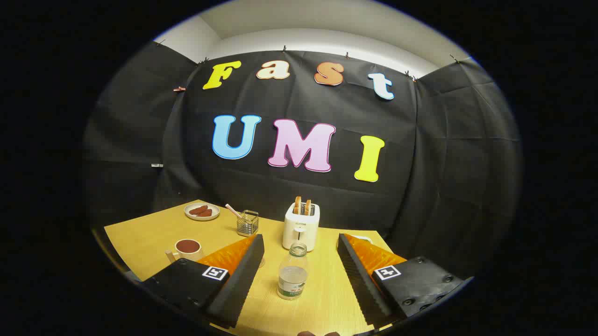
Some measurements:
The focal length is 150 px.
(1) quick q: pixel (195,106) under 150 centimeters from the cam? Return a boolean.
Solution: True
(2) What is the depth value of pixel (274,87), in cm? No need to be exact.
Solution: 84
(3) Which is at less depth: pixel (336,283) or pixel (235,145)?
Solution: pixel (336,283)
(4) Let me know the depth of pixel (388,123). (Unit: cm) No need to be exact.
Solution: 83
(5) So is pixel (193,197) further from the camera than 200 centimeters, would you say? Return a boolean.
Solution: False
(6) From this vantage point, how far off is pixel (298,114), in cm? No need to be exact.
Solution: 84
(7) How much distance lies between pixel (274,87) and pixel (388,123), point to point, in cm? No need to be exact.
Solution: 79
